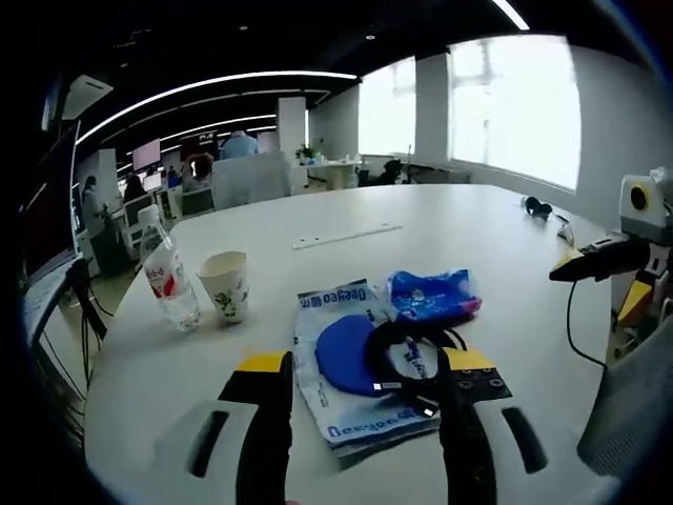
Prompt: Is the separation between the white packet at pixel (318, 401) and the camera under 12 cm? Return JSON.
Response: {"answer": false}

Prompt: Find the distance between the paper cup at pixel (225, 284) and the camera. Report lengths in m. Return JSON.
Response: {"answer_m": 0.234}

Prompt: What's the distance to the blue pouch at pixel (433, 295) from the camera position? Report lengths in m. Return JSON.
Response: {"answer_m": 0.296}

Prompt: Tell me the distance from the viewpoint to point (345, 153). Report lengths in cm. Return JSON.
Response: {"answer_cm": 475.9}

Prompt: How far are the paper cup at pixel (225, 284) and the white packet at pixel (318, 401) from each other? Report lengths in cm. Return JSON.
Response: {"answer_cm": 17.1}

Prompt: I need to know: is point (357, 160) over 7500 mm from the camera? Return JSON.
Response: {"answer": false}

